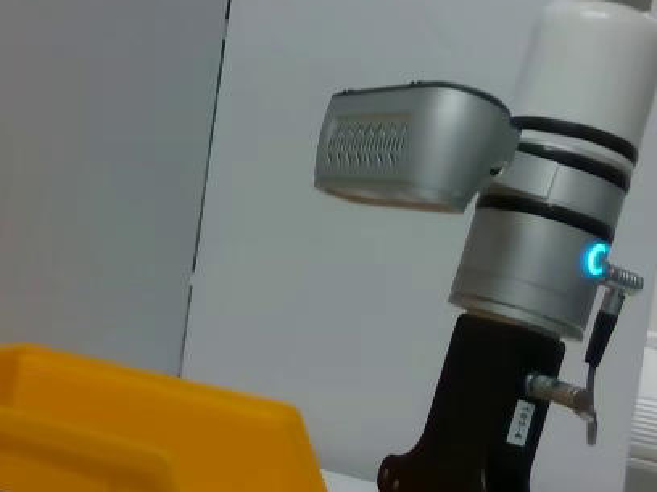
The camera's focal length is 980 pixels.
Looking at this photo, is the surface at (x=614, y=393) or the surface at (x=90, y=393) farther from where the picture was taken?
surface at (x=614, y=393)

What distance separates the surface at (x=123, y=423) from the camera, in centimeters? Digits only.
54.2

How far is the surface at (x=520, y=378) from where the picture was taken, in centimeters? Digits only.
40.0

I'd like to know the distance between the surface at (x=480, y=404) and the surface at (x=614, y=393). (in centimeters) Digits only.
46.6

